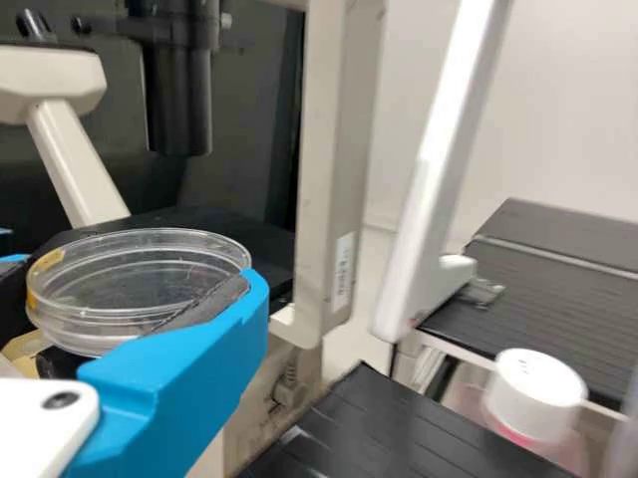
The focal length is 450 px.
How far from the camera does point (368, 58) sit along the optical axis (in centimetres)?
24.9

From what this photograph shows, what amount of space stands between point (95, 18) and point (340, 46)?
13.7 cm

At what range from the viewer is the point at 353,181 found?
272 millimetres

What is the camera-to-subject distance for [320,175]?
0.257m

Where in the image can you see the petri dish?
(140, 283)

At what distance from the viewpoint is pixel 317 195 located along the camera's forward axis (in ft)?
0.859

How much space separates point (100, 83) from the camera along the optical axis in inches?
18.81

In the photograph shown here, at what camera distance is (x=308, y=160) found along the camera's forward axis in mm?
259

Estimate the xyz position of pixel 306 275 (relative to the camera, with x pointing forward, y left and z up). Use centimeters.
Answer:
(28.1, 0.8, -2.3)

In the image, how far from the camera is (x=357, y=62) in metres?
0.242

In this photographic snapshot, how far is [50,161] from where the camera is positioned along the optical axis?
420 mm

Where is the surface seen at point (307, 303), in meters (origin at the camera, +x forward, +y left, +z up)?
(0.286, 0.007, -0.041)
